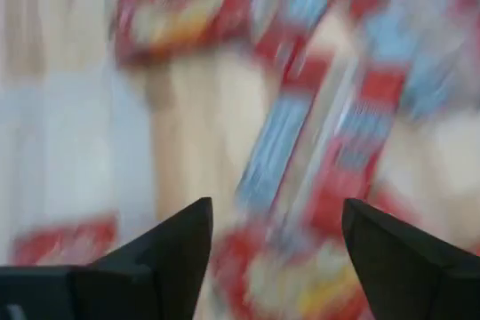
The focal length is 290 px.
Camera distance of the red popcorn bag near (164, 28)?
roughly 32.5 cm

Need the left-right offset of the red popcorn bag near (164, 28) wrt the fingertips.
left 10.8 cm

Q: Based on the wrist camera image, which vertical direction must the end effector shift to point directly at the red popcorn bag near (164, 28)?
up

